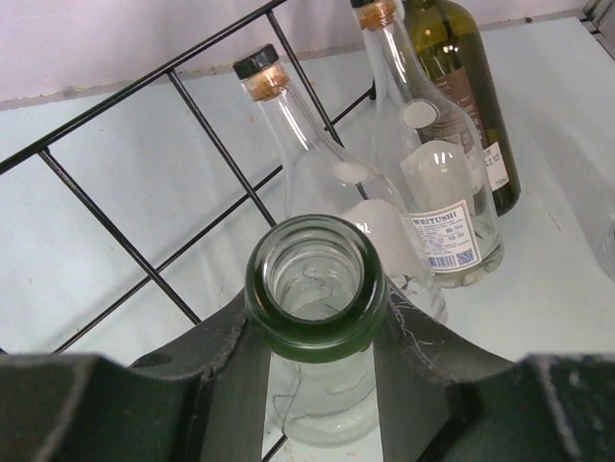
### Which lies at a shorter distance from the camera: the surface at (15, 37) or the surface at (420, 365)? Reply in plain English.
The surface at (420, 365) is nearer the lens.

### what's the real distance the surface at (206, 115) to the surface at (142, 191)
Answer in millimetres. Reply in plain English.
Around 121 millimeters, point to point.

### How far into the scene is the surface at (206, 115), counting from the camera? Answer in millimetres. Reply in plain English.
The surface at (206, 115) sits about 506 millimeters away.

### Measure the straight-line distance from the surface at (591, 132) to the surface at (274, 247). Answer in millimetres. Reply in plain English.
Somewhere around 589 millimeters.

